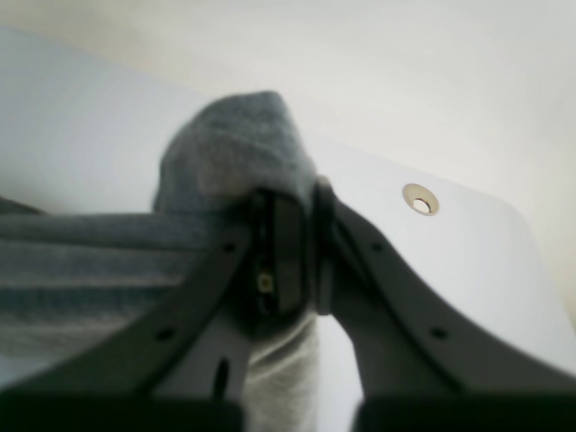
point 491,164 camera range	0.574 metres
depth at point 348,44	0.487 metres
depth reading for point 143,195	0.399 metres
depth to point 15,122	0.413 metres
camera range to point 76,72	0.493 metres
